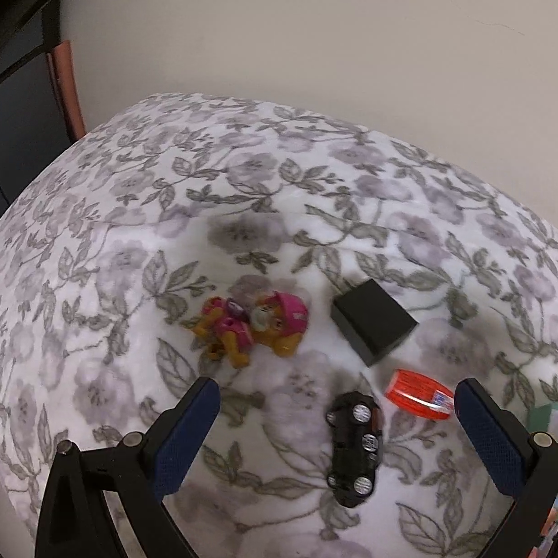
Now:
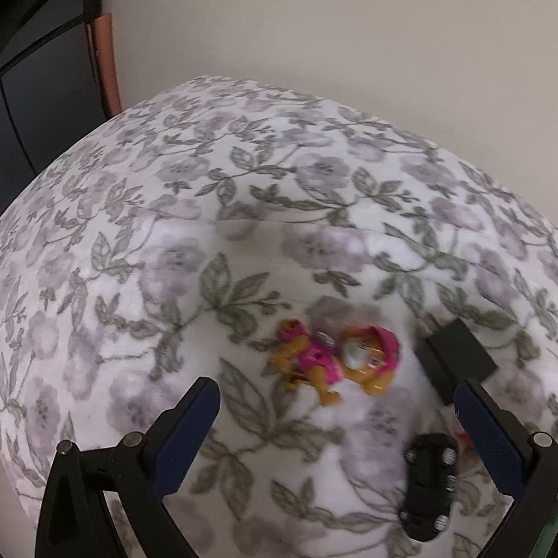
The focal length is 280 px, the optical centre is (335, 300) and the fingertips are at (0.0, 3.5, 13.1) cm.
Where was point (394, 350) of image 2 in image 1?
[296, 312]
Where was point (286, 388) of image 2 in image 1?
[211, 358]
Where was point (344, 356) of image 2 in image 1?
[252, 322]
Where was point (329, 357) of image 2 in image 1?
[240, 324]
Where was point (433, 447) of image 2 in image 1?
[347, 405]
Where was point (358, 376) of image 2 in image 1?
[267, 339]
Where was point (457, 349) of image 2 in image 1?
[368, 309]
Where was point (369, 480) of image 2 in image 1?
[293, 444]
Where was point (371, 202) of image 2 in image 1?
[294, 188]
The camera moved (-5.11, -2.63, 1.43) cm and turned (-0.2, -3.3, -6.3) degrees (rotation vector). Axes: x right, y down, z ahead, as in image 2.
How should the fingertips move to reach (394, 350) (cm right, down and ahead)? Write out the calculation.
In image 1: (296, 312)
Lens distortion: small
Corrected for the turn = (296, 312) rotated by (0.2, 3.3, 6.3) degrees = (311, 308)
Parallax in x = 311 - 394 = -83 px
Pixels from centre = 311 - 335 = -24 px
Depth = (focal length · move right - pixels from centre · move ahead) / parallax = (280 · (-5.11) - (-24) · 1.43) / (-83) = (-1430.8 - (-34.32)) / (-83) = -1396.48 / (-83) = 16.8 cm
Right of the camera = (x - centre x) · depth / focal length = (394 - 335) · 16.8 / 280 = 3.5 cm
Down from the camera = (y - centre y) · depth / focal length = (350 - 300) · 16.8 / 280 = 3.0 cm
Offset = (right, down, depth) - fingertips = (3.5, 3.0, 16.8) - (0.0, 3.5, 13.1) = (3.5, -0.5, 3.7) cm
Between the fingers? no
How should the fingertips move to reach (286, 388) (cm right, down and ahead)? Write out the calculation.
In image 1: (211, 358)
Lens distortion: too large to triangulate
Estimated depth ≈ 17.8 cm
Right of the camera ≈ -3.3 cm
Down from the camera ≈ 5.8 cm
Offset = (right, down, depth) - fingertips = (-3.3, 5.8, 17.8) - (0.0, 3.5, 13.1) = (-3.3, 2.3, 4.7) cm
Between the fingers? no
